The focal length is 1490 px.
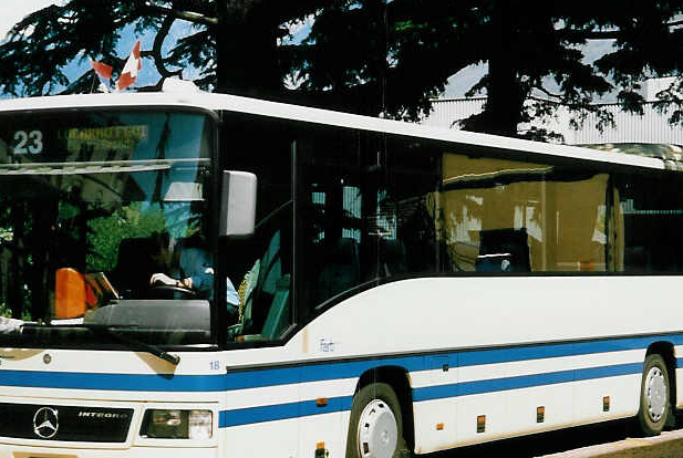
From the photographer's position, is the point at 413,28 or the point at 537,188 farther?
the point at 413,28

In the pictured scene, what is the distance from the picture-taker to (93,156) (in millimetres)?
10214

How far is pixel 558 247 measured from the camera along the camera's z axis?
47.6 feet

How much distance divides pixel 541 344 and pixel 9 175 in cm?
574

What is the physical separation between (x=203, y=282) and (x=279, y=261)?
0.88 metres

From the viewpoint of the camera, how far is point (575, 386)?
47.9 feet

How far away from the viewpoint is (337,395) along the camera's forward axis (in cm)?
1111

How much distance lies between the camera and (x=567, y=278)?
14.6 meters

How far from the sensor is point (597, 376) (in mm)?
15047

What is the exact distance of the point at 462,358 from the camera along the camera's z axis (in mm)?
12821

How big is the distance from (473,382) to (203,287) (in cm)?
382

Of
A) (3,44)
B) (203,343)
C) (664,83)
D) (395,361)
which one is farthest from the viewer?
(664,83)

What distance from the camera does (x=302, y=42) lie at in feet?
77.5

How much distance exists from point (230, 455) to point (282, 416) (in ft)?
2.18

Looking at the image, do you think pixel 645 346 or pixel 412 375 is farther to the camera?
pixel 645 346

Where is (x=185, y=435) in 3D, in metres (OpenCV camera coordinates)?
(-1.03, 1.36, 9.79)

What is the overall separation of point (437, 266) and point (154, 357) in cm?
343

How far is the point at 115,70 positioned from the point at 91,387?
11911 mm

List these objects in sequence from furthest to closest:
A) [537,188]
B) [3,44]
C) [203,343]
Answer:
[3,44], [537,188], [203,343]

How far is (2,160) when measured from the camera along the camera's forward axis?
10529 millimetres

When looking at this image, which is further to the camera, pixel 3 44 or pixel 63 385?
pixel 3 44

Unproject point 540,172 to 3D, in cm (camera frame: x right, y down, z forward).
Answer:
(192, -55, 1435)

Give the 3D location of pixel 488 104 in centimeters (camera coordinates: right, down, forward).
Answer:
(243, -205, 2463)
